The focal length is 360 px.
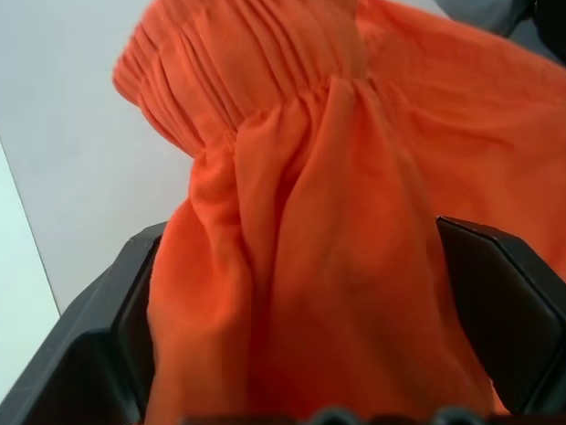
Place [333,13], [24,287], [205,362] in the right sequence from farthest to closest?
[24,287] → [333,13] → [205,362]

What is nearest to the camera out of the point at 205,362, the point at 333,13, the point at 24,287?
the point at 205,362

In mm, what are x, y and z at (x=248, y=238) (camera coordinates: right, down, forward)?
(-6, 5, 68)

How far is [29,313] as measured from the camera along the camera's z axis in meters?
0.307

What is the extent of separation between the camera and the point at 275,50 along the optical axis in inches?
3.16

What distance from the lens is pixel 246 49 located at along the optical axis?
3.15 inches

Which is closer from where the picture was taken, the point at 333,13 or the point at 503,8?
the point at 333,13

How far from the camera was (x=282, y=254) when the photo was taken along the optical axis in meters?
0.068

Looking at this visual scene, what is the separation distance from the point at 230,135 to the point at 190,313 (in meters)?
0.039

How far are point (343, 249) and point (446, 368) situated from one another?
34 millimetres

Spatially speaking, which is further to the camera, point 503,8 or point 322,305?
point 503,8

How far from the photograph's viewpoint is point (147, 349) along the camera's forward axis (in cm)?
6.5

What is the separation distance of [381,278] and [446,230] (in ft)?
0.086

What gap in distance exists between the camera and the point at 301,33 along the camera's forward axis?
0.080 metres

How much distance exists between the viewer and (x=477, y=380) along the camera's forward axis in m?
0.076

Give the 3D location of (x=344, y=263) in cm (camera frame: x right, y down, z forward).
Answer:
(1.2, 1.0, 6.9)

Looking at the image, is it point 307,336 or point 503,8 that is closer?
point 307,336

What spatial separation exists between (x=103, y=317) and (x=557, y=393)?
0.256 ft

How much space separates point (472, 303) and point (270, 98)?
0.063 meters

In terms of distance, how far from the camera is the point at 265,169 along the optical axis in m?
0.072

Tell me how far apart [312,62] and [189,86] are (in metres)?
0.029

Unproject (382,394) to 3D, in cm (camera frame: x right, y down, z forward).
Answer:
(1.9, 3.5, 6.9)

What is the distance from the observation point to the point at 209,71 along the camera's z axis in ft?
0.267
